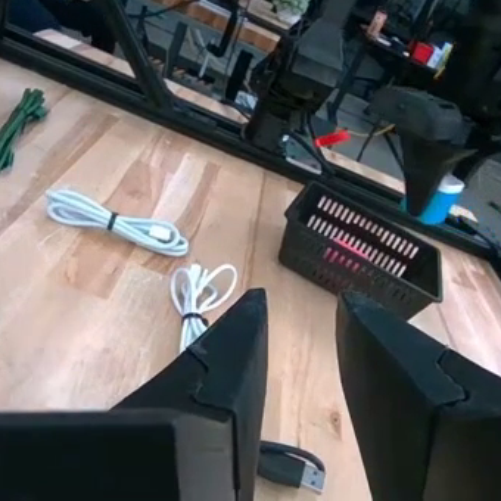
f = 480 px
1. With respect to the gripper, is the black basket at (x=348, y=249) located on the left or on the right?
right
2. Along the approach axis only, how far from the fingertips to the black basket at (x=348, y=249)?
29.3 centimeters
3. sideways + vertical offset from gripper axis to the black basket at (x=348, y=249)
right 6.1 centimeters, then down 10.6 centimeters
